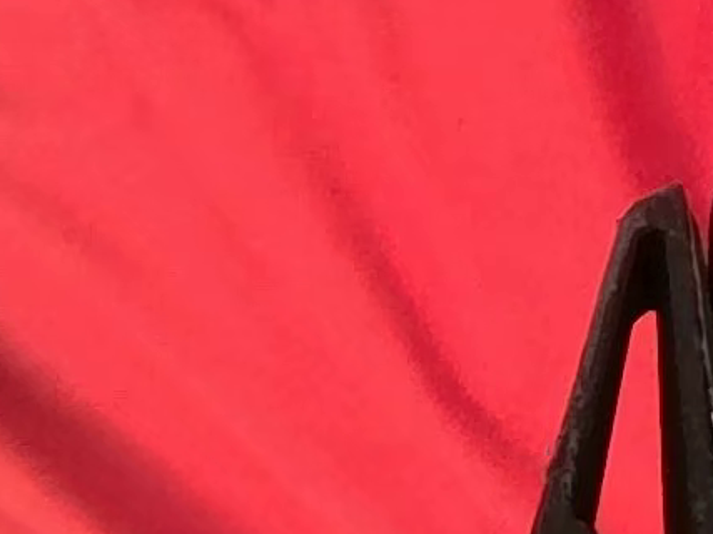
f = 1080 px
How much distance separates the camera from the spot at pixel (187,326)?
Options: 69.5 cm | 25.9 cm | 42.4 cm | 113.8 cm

25.9 cm

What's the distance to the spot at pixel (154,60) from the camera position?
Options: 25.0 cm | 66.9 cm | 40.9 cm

25.0 cm

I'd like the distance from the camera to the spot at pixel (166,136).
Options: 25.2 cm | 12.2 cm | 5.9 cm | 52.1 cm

25.2 cm

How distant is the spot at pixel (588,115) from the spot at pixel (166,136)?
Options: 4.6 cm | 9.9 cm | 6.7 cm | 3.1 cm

9.9 cm

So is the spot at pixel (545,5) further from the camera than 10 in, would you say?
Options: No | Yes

No

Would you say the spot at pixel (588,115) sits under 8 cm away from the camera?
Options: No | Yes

No

